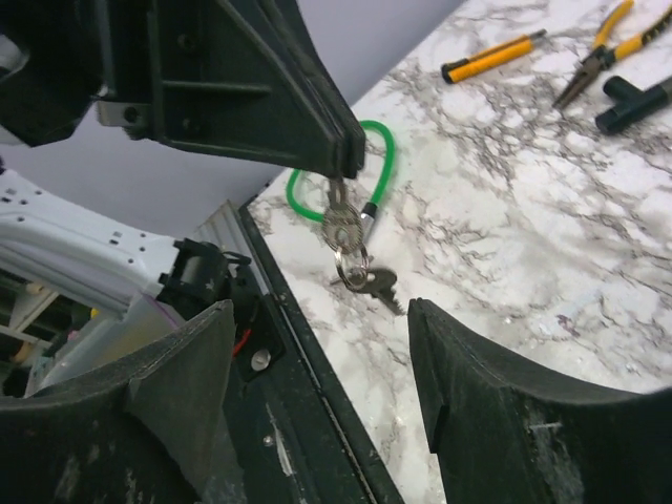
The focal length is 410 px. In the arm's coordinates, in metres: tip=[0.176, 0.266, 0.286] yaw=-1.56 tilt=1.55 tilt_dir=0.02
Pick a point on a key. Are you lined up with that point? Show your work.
Key: pixel (341, 221)
Where the gripper would land, going straight down: (507, 458)
Gap right in the picture ≈ 0.018 m (measured parallel to the ground, though from here the point appears left of the landing spot)
Gap up in the picture ≈ 0.022 m
Picture right, in the arm's axes = (cos(yaw), sin(yaw)) = (cos(-1.56), sin(-1.56)) = (0.011, -1.000)
Picture up, in the arm's axes = (-sin(yaw), cos(yaw)) = (1.000, 0.011)
Move = gap right × picture right + gap up × picture up = 0.018 × (0.011, -1.000) + 0.022 × (1.000, 0.011) = (0.022, -0.018) m
Goal = tip + move = (0.176, 0.266) + (0.022, -0.018) = (0.198, 0.248) m
Distance to move = √(0.022² + (-0.018)²) = 0.028 m
Lined up (within 0.02 m)? 0.028 ≥ 0.02, so no
